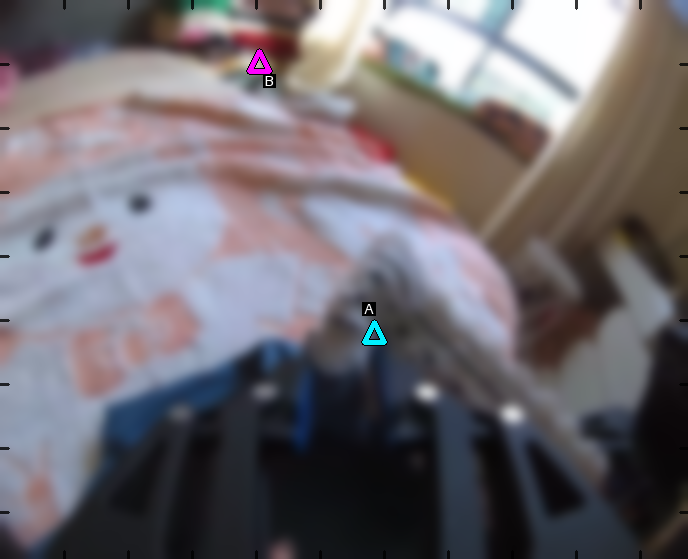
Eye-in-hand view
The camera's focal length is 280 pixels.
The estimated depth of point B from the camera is 122cm.
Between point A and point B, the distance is 178cm.
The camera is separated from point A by 11cm.
